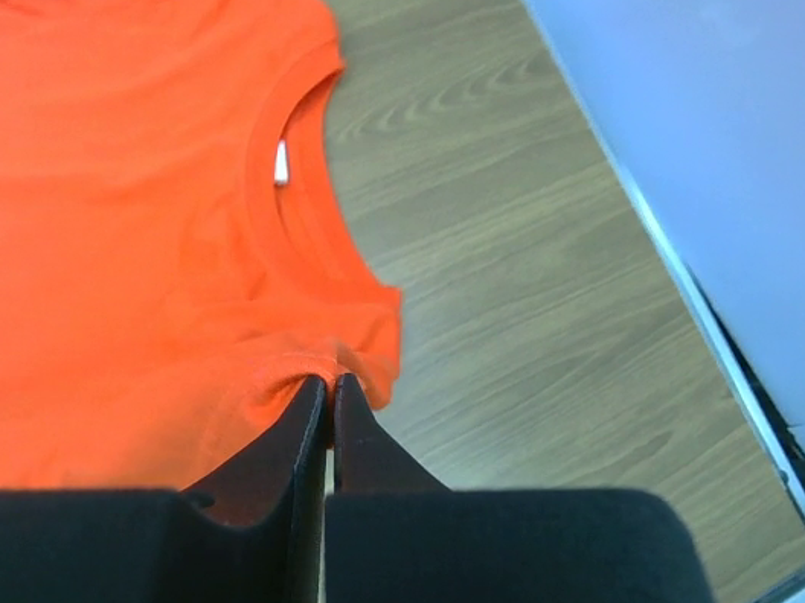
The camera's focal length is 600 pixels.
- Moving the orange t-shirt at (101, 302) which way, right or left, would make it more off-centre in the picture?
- left
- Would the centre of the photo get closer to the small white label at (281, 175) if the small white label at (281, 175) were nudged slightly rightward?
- yes
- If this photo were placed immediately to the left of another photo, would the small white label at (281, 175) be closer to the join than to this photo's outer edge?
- no
